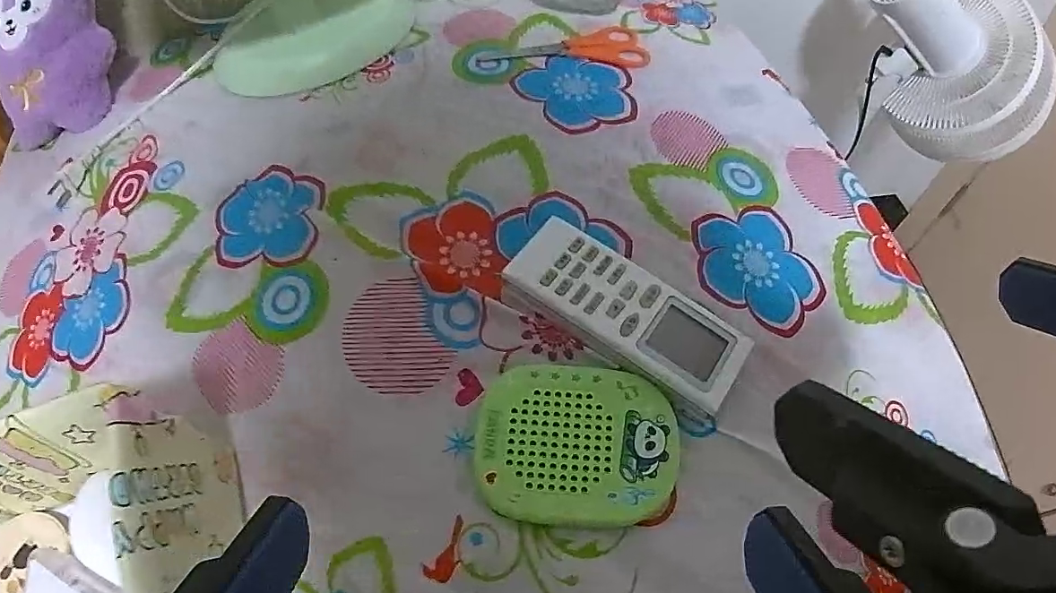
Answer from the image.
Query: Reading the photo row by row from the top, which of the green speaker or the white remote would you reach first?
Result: The white remote.
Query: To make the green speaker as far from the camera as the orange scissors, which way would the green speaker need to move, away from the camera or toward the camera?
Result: Away from the camera.
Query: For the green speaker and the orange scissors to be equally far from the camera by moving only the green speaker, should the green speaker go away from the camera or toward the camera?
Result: Away from the camera.
